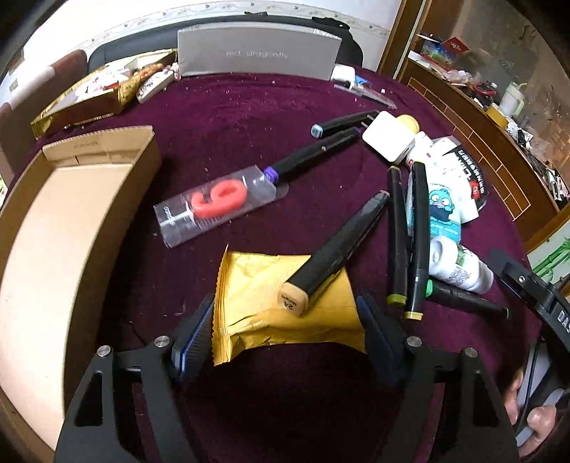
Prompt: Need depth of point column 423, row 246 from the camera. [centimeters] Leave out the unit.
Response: 13.8

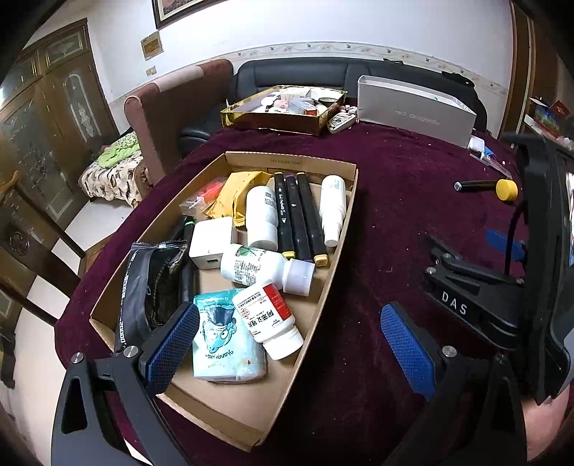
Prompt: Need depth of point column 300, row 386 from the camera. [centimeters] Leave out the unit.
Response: 14.4

